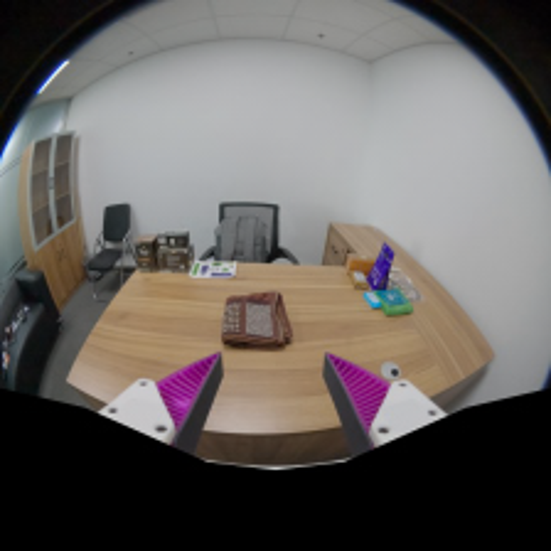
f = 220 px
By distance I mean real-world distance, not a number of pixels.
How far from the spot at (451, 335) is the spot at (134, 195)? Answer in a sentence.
I get 2.55 metres.
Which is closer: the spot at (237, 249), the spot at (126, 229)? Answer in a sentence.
Pretty sure it's the spot at (237, 249).
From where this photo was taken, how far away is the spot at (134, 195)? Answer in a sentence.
The depth is 1.66 metres.
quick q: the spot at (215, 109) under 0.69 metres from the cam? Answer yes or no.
no
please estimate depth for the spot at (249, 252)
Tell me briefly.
Depth: 1.31 metres.
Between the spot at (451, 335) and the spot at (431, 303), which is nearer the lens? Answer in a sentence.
The spot at (451, 335) is the nearer one.
